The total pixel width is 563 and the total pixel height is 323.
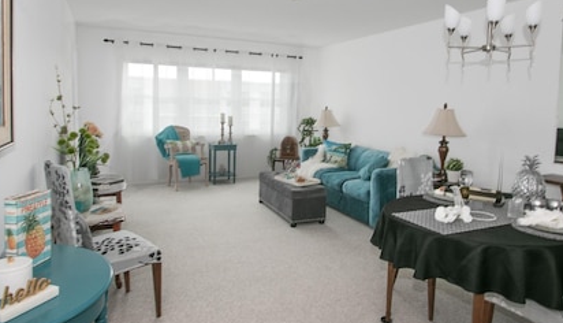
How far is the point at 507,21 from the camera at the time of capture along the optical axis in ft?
8.13

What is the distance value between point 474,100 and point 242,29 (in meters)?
3.37

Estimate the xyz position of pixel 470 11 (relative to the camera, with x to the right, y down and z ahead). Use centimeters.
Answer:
(198, -156, 443)

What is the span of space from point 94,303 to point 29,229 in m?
0.43

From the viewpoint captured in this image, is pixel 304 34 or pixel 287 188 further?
pixel 304 34

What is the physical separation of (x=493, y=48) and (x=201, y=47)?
5.51m

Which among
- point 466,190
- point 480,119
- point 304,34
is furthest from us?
point 304,34

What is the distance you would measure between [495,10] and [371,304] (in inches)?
76.9

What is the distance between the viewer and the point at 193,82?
725cm

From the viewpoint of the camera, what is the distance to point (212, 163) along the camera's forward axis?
24.6ft

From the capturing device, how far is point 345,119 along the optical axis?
7.05m

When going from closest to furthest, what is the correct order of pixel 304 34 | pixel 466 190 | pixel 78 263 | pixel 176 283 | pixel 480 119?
pixel 78 263 → pixel 466 190 → pixel 176 283 → pixel 480 119 → pixel 304 34

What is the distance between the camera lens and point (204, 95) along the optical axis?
289 inches

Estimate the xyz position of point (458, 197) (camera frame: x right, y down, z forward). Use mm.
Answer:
(980, 200, 2316)

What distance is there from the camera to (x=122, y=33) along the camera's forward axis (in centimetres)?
680

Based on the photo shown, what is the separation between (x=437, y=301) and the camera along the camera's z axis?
9.62 ft

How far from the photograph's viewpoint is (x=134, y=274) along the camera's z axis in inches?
137

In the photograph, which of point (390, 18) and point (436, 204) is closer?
point (436, 204)

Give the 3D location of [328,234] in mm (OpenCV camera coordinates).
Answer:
(502, 770, 4501)

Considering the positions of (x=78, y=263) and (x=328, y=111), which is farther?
(x=328, y=111)

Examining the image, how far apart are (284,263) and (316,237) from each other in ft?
2.64

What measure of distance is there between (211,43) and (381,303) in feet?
18.1

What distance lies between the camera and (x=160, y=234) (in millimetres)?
4479
